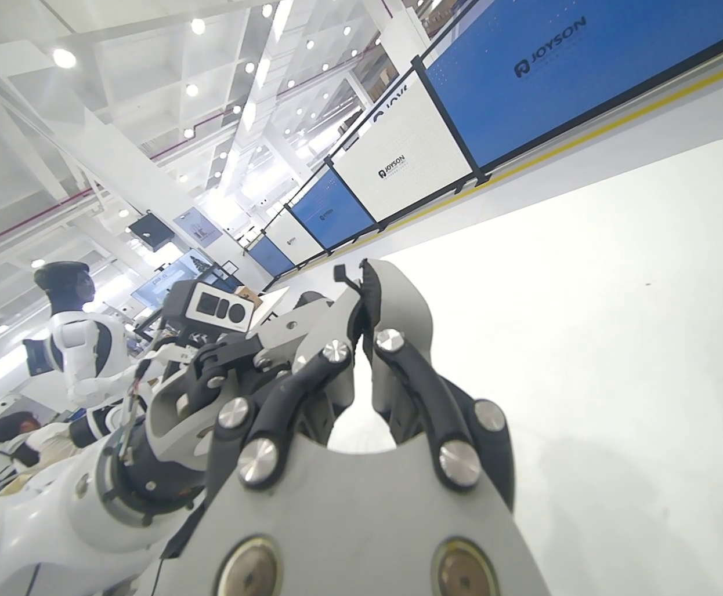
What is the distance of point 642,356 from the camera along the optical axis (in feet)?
0.64

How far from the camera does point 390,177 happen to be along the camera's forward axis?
8.597ft

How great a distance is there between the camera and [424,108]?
202.5 centimetres

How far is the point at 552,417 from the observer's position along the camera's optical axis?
0.21m

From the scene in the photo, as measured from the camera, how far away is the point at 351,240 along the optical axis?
3446 millimetres

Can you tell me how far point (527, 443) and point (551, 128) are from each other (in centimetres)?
234.6

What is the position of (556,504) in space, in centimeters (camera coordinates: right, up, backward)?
(13.1, -13.8, -17.7)

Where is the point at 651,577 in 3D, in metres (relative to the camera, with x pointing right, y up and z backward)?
(0.150, -0.144, -0.133)

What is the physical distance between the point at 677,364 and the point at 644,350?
2.0 centimetres

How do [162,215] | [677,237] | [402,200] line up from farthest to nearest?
[162,215] > [402,200] > [677,237]

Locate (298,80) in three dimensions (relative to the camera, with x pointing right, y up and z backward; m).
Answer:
(-1.458, 5.177, -5.971)

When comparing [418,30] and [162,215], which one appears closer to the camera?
[162,215]

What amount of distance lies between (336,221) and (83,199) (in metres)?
5.17

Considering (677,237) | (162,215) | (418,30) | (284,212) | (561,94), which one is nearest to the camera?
(677,237)

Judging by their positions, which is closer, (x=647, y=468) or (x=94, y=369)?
(x=647, y=468)

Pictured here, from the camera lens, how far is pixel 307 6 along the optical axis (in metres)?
4.97

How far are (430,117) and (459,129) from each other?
0.845ft

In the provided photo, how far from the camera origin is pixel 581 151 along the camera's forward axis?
1.49 m

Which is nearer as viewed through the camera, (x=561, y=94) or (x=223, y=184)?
(x=561, y=94)

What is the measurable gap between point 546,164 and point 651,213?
1.83 m

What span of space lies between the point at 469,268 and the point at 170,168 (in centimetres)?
731.4

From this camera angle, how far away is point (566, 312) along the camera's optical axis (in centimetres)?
26.1

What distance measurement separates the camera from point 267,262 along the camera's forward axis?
472.3 cm
